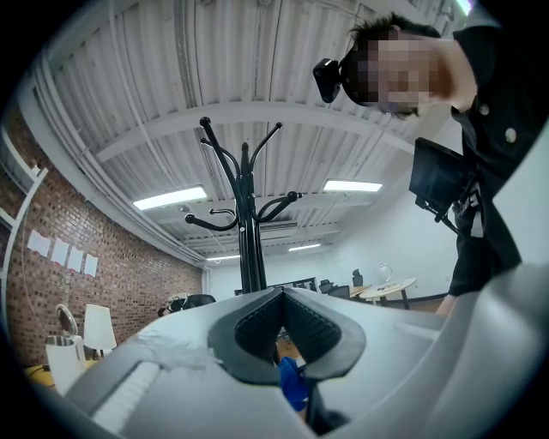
Operator: distance camera the spot at (296,135)
Robot: Approximately 1.60 m.
Operator: distance camera the pole at (250,249)
Robot: Approximately 0.26 m.
Operator: distance camera the spot at (304,117)
Robot: Approximately 1.16 m.
Operator: distance camera the spot at (244,213)
Robot: Approximately 0.29 m.
Operator: distance camera the spot at (193,203)
Robot: Approximately 2.37 m.
Operator: distance camera the spot at (262,193)
Robot: Approximately 2.58 m.
Operator: Distance between the pole at (250,249) and the spot at (193,203) please
Robot: Straight line: 2.78 m.
Operator: Find the distance between the spot at (183,289) and the camera.
Robot: Roughly 3.26 m.
